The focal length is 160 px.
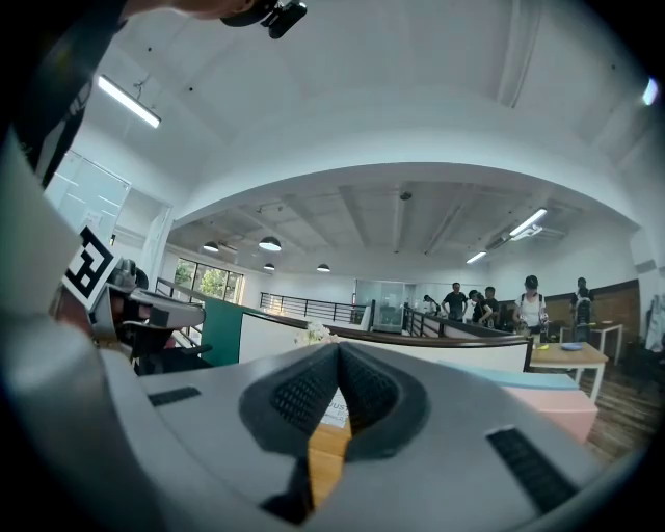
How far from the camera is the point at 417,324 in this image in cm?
356.2

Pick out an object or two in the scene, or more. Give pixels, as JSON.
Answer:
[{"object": "book", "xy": [336, 410]}]

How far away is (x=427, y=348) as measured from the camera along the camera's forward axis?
637mm

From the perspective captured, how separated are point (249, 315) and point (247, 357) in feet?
0.990

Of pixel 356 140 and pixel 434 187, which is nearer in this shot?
pixel 356 140

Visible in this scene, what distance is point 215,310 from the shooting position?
3.592 feet

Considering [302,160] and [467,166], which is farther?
[302,160]

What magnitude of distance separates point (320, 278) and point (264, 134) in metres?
4.812

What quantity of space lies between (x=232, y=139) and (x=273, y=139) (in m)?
1.223

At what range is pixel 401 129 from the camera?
42.88 inches

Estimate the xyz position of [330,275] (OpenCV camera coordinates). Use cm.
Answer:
(-31.9, 45.7, 580.9)

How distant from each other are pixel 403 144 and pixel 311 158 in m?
0.805

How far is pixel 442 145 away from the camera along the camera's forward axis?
0.922m

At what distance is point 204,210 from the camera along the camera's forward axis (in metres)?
1.815

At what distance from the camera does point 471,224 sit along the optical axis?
345.6 centimetres

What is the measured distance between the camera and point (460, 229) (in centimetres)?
377.6

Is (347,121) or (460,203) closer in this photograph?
(347,121)

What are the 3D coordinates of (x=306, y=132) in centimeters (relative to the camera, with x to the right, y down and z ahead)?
(-37.9, -148.4, 144.7)
